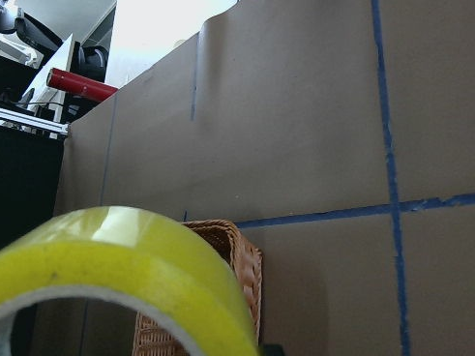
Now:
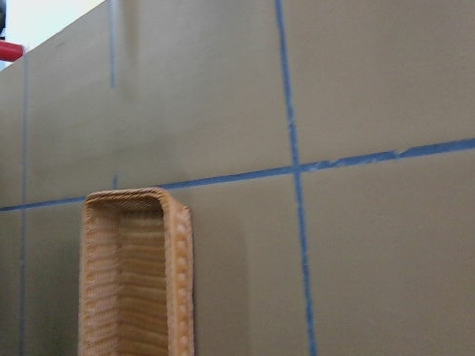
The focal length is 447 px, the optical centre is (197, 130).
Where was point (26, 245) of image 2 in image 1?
hidden
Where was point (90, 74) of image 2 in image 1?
[172, 108]
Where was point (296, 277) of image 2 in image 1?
[389, 347]
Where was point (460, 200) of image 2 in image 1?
out of view
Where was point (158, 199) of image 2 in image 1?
[226, 232]
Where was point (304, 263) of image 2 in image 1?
[400, 329]
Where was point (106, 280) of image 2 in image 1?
[164, 326]
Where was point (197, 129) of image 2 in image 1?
[277, 161]
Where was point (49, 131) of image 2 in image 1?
[128, 165]
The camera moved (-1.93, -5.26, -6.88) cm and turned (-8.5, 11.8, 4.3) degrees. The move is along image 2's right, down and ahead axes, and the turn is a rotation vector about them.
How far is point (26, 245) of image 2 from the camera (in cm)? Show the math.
Match in image 1: hidden, so can't triangulate
Estimated depth: about 109.7 cm
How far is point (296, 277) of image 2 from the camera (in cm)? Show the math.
Match in image 1: (389, 347)
Lens distortion: small
Without the rotation = (389, 347) rotated by (8.5, -11.8, -4.3) degrees = (292, 249)
Shift in y = 249 - 277 = -28 px
Pixels from centre = 249 - 130 = 119 px
Depth = (focal length * move down - pixels from centre * move ahead) / shift = (447 * (-5.26) - 119 * (-6.88)) / (-28) = (-2351.22 - (-818.72)) / (-28) = -1532.5 / (-28) = 54.7 cm
